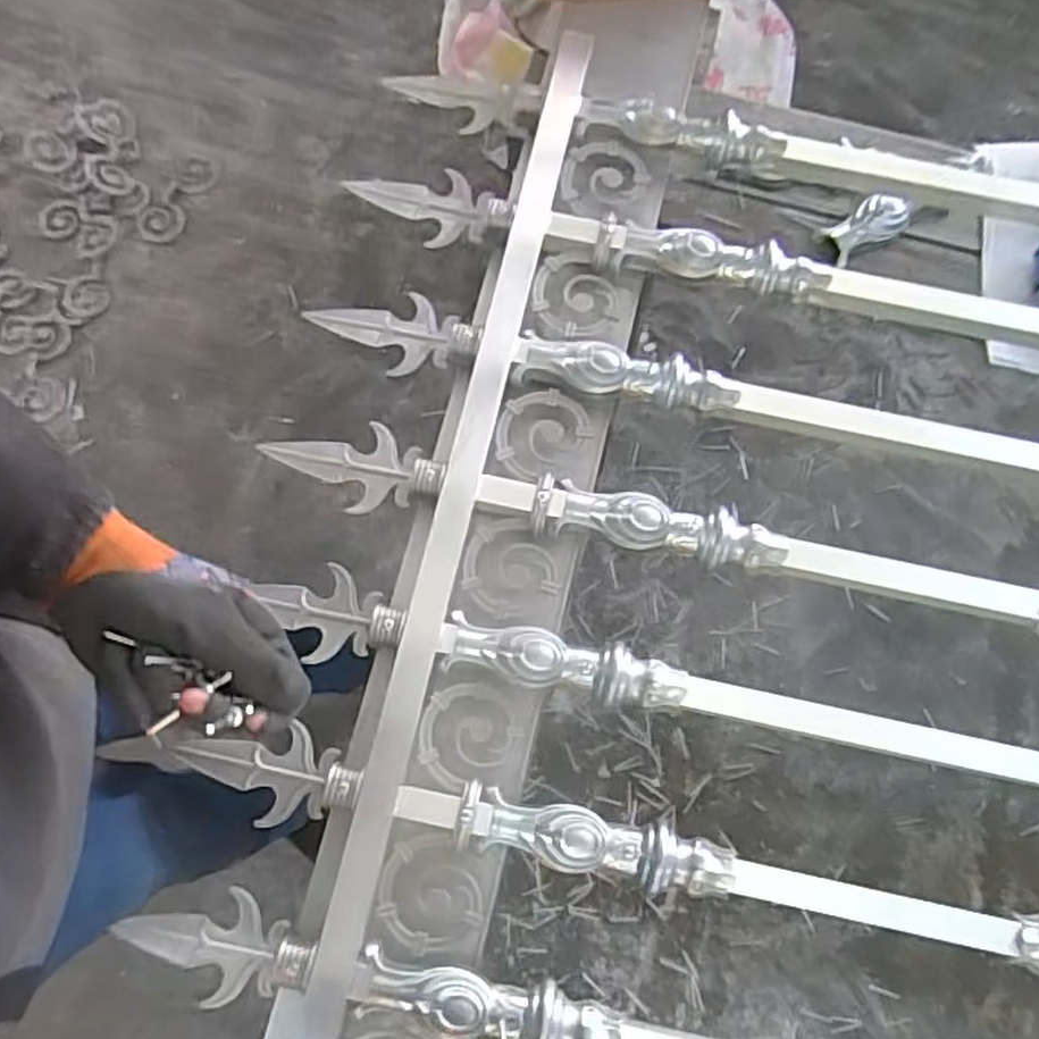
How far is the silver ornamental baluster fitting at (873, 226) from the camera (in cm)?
84.4
